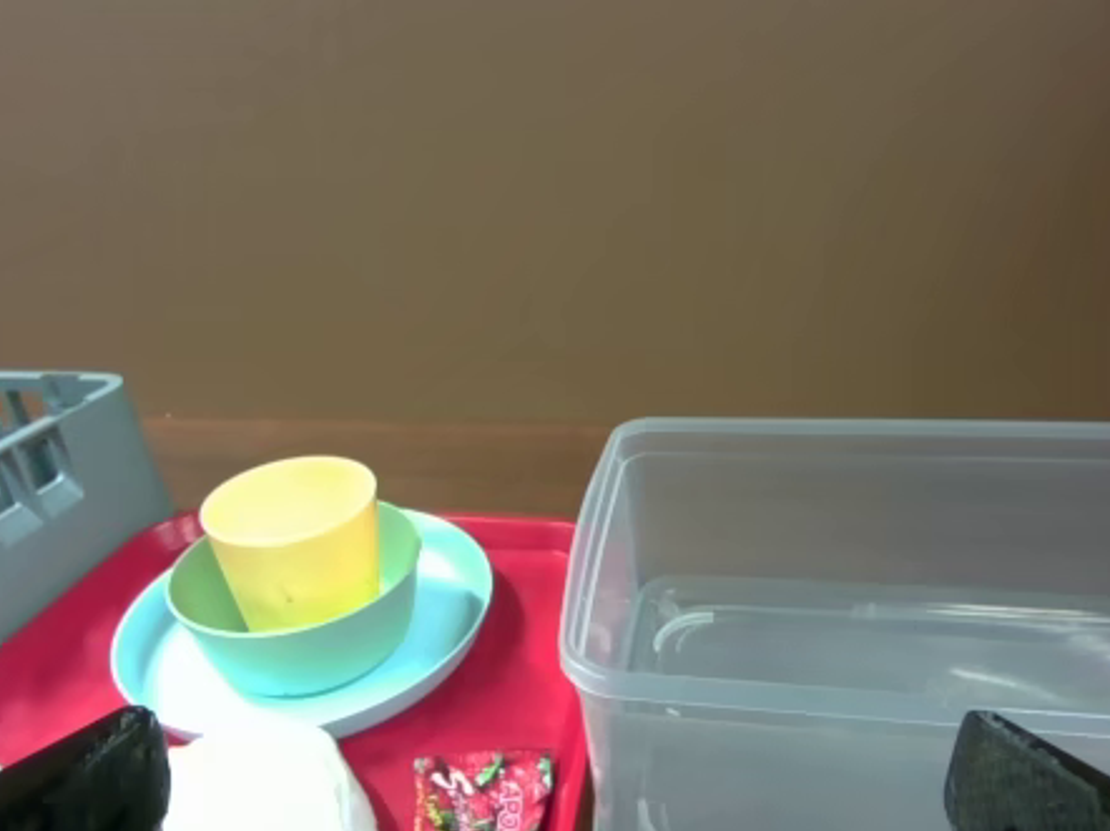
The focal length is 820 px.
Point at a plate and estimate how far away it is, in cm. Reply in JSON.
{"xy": [167, 679], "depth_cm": 38.2}
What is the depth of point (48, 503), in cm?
43.4
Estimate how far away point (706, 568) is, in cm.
41.0
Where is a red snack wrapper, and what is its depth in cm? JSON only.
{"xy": [483, 792], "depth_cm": 30.7}
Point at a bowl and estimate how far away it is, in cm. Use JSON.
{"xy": [305, 661], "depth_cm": 34.2}
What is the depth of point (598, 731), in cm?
24.8
